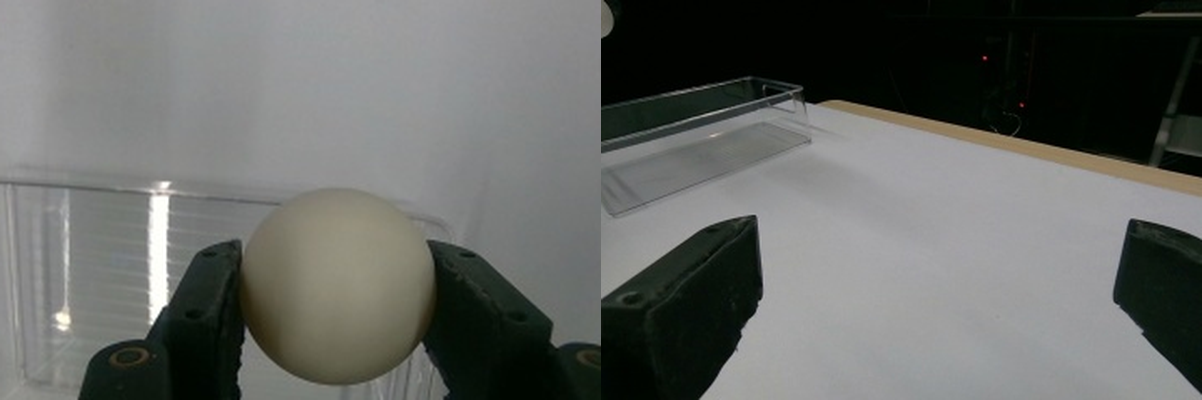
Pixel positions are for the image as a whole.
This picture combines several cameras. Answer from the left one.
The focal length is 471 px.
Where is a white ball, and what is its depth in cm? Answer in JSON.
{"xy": [337, 284], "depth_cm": 7.4}
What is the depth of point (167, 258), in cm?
29.7
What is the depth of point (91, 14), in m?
0.27
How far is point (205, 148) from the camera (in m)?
0.28
